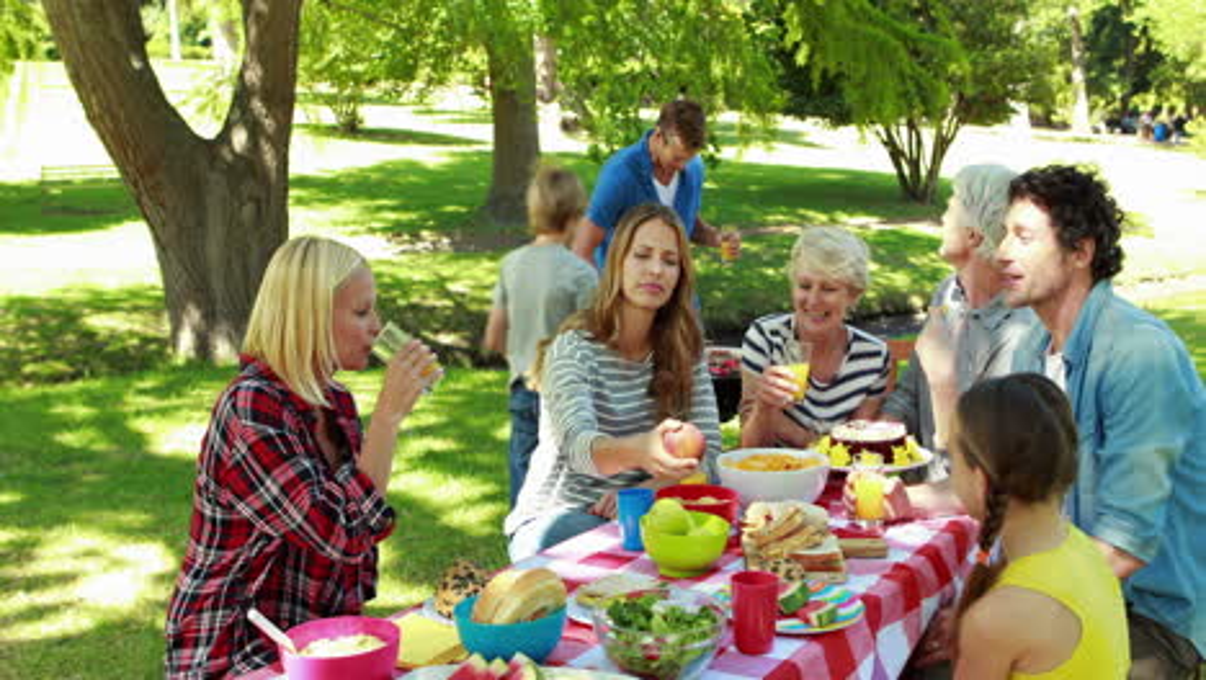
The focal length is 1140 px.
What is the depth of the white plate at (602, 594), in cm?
238.7
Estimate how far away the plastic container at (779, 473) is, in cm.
314.1
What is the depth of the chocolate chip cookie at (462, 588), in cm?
238.7
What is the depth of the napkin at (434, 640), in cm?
223.2
